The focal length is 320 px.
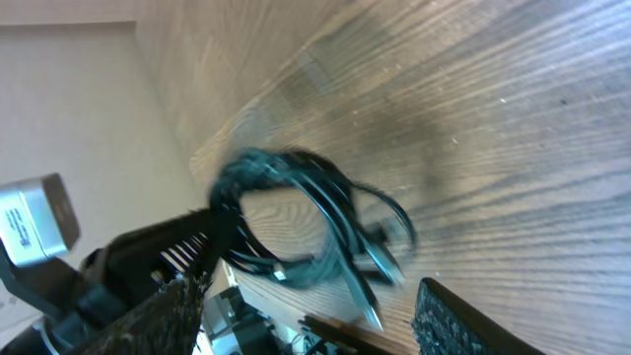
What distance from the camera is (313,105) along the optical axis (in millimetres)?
342

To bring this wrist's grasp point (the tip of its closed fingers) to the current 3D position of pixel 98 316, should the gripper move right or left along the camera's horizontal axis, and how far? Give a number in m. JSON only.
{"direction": "left", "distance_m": 0.111}

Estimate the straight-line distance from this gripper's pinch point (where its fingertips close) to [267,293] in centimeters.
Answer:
66.0

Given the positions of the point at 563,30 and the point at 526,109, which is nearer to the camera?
the point at 563,30

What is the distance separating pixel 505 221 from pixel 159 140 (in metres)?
0.862

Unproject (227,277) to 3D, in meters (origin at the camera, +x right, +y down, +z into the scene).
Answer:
(-0.248, 0.295, 0.926)

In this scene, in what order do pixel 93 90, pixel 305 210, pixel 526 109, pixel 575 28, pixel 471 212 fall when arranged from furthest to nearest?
pixel 93 90 → pixel 305 210 → pixel 471 212 → pixel 526 109 → pixel 575 28

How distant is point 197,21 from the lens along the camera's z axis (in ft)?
1.668

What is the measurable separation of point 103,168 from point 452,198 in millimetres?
832

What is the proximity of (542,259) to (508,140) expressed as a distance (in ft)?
0.268

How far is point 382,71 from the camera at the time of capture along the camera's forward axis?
256 millimetres

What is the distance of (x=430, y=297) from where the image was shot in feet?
0.273

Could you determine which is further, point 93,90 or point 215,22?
point 93,90

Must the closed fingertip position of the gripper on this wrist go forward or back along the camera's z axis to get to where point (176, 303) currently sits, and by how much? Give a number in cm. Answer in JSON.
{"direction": "back", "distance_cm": 1.7}

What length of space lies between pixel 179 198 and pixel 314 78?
2.237ft

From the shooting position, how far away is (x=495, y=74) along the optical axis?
19.1 cm

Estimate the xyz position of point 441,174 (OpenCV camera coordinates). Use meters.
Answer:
(0.098, -0.001, 0.245)

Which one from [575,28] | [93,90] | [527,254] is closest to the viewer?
[575,28]

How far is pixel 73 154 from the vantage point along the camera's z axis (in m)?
0.759

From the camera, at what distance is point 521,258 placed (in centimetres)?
21.7

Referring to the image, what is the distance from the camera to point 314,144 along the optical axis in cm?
36.5

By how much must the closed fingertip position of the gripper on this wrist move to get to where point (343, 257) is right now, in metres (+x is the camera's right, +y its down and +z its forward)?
(0.018, 0.013, 0.093)

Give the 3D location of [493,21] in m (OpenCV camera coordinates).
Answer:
(0.103, -0.089, 0.182)

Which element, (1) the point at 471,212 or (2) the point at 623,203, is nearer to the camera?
(2) the point at 623,203

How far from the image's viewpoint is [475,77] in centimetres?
20.0

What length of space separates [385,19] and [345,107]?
8.8cm

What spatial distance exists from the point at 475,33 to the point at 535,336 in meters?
0.214
